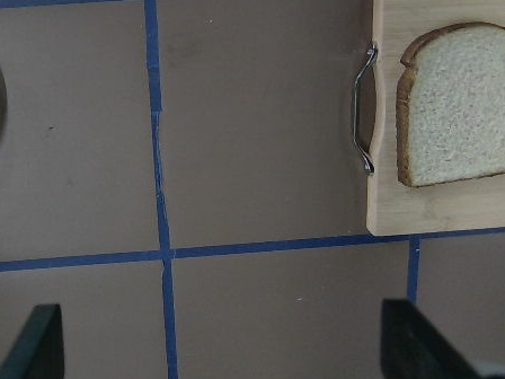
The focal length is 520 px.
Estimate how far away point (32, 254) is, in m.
0.48
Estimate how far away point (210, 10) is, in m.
0.44
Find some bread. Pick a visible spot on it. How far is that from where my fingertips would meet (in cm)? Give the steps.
Where the fingertips would meet: at (218, 314), depth ≈ 16.0 cm
Bread: at (461, 85), depth ≈ 43.4 cm
Ahead = object depth - fingertip depth = 43.4 - 16.0 = 27.4 cm
Right of the fingertips ≈ 22.3 cm
Down from the fingertips ≈ -9.2 cm
Straight-line distance = √(ahead² + right² + down²) = √(27.4² + 22.3² + (-9.2)²) = 36.5 cm
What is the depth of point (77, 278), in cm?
49.1
